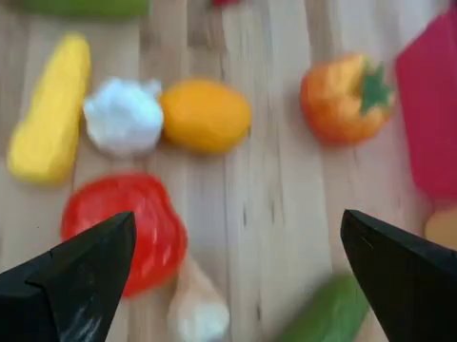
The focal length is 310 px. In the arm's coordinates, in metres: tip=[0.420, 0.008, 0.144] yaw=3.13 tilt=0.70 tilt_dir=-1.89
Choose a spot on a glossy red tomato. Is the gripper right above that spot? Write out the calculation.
Glossy red tomato: pixel (123, 193)
Going straight down, the gripper lands at: (190, 244)
Gap right in the image: about -0.044 m
Gap up in the image: about 0.028 m
Image right, in the arm's axes = (cos(yaw), sin(yaw)) = (cos(3.13), sin(3.13)) = (-1.000, 0.012)
Image up, in the arm's axes = (-sin(yaw), cos(yaw)) = (-0.012, -1.000)
Move = gap right * image right + gap up * image up = -0.044 * (-1.000, 0.012) + 0.028 * (-0.012, -1.000) = (0.044, -0.029) m
Goal = tip + move = (0.420, 0.008) + (0.044, -0.029) = (0.464, -0.021) m
Distance to move = sqrt(0.044^2 + (-0.029)^2) = 0.053 m
Lined up (within 0.02 m)? 0.053 >= 0.02, so no
